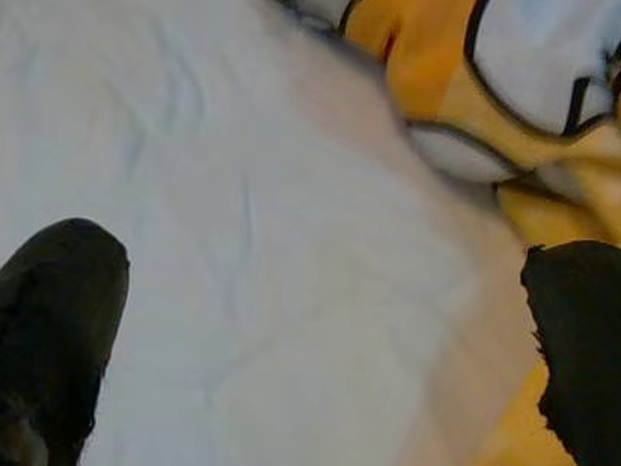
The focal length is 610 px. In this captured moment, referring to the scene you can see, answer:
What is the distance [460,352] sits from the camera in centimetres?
26.2

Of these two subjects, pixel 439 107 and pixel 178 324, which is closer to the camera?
pixel 178 324

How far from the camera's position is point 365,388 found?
0.814ft

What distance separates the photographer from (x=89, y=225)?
9.8 cm

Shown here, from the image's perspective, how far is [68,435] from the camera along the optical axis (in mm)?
72

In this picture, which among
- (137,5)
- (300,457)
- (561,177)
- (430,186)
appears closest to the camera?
(300,457)

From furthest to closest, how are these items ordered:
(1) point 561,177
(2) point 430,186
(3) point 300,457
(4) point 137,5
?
(4) point 137,5
(2) point 430,186
(1) point 561,177
(3) point 300,457

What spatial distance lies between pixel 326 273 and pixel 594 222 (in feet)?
0.407

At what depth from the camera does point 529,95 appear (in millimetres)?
293

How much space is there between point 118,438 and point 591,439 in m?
0.186

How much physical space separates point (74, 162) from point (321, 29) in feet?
0.632

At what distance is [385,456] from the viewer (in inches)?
9.02

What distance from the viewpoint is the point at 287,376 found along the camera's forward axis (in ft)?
0.820

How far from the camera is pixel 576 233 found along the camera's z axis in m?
0.286

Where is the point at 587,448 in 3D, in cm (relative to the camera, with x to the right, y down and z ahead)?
(3.7, 2.9, 8.5)

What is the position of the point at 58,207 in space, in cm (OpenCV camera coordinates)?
(-12.4, -1.2, 29.4)

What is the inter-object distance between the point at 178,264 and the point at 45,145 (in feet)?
0.362

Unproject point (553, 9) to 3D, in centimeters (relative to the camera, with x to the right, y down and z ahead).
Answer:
(12.9, -11.8, 32.3)

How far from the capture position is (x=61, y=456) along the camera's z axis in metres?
0.070

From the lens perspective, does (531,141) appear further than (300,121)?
No

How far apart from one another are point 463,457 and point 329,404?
5.2cm

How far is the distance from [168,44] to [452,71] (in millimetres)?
194

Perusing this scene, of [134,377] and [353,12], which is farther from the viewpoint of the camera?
[353,12]
